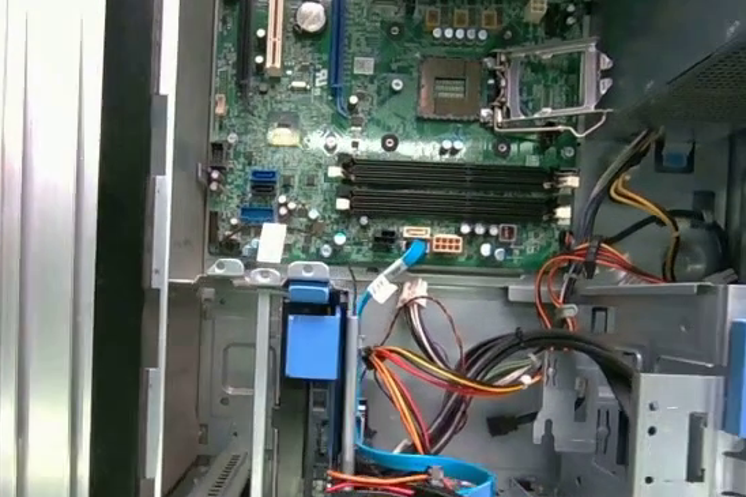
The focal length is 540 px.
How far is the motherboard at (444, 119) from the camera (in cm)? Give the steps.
Physical size ≈ 23.9 cm
Opposite edges: (213, 112), (580, 124)
Size in the image = √((580 - 213)² + (124 - 112)²) = 367 px
Distance = focal length × physical size / size in the image = 540 × 23.9 / 367 = 35.2 cm
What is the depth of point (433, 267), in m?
0.37
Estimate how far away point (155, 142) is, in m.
0.21
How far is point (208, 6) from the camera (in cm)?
34.8
